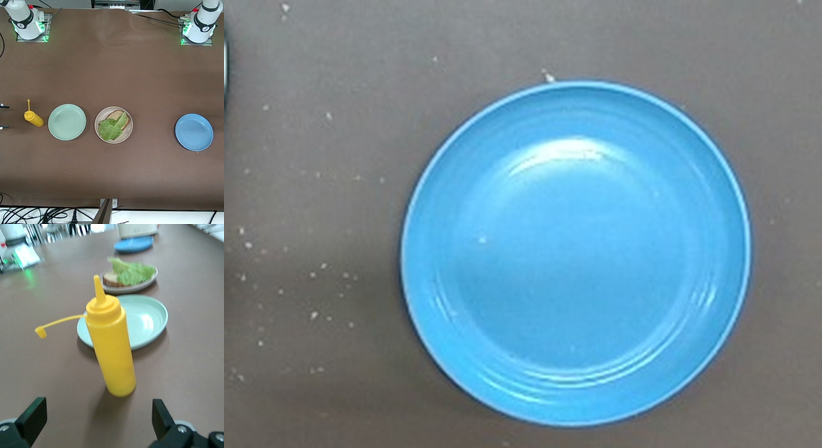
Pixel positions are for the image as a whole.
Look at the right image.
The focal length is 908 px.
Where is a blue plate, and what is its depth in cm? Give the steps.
Pixel: (577, 253)
Opposite edges: (400, 254), (750, 254)
Span in pixels = 750 - 400 = 350 px
True span ≈ 19.9 cm
Distance = focal length · true span / span in pixels = 908 · 19.9 / 350 = 51.6 cm
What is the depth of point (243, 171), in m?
0.525
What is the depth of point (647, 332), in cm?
53.7
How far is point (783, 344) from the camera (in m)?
0.551
